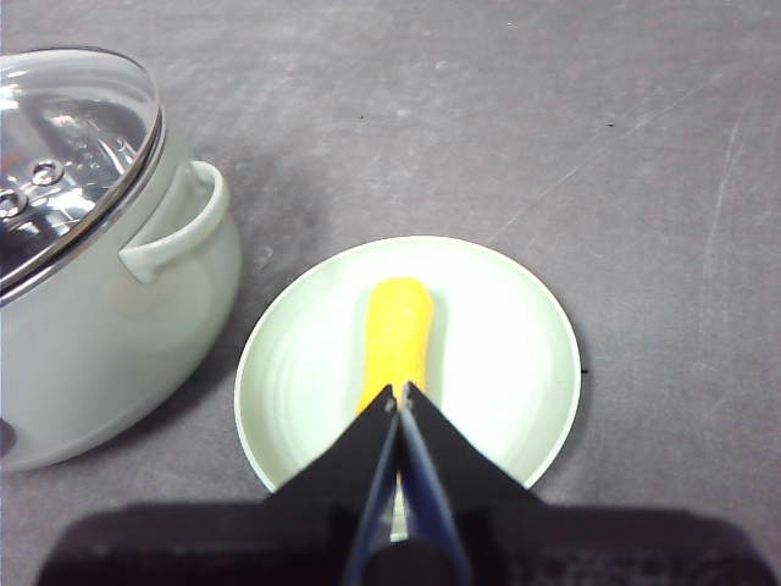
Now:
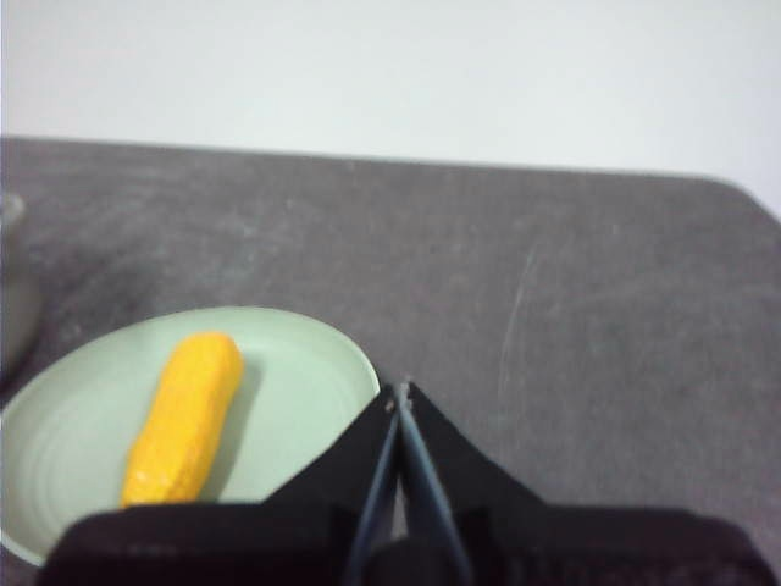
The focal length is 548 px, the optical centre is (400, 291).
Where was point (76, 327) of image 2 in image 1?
[268, 249]
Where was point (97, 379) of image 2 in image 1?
[303, 314]
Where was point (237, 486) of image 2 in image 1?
hidden
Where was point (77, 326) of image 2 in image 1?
[268, 247]
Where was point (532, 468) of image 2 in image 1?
[737, 424]
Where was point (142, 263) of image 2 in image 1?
[306, 163]
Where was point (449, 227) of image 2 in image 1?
[630, 89]
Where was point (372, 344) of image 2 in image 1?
[553, 265]
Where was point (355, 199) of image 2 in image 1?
[513, 53]
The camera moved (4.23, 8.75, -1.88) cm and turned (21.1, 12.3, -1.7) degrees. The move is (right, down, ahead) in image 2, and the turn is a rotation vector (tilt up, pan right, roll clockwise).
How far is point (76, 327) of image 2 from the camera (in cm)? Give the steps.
Match in image 1: (268, 249)
Lens distortion: small
Without the rotation = (268, 249) rotated by (-21.1, -12.3, 1.7) degrees = (123, 455)
Disparity in y = 455 - 327 = 128 px
Pixels from centre = 455 - 291 = 164 px
Depth = (focal length * move down - pixels from centre * move ahead) / disparity = (548 * 8.75 - 164 * (-1.88)) / 128 = (4795 - (-308.32)) / 128 = 5103.32 / 128 = 39.9 cm
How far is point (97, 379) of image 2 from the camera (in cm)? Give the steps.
Match in image 1: (303, 314)
Lens distortion: small
Without the rotation = (303, 314) rotated by (-21.1, -12.3, 1.7) degrees = (154, 534)
Disparity in y = 534 - 379 = 155 px
Pixels from centre = 534 - 291 = 243 px
Depth = (focal length * move down - pixels from centre * move ahead) / disparity = (548 * 8.75 - 243 * (-1.88)) / 155 = (4795 - (-456.84)) / 155 = 5251.84 / 155 = 33.9 cm
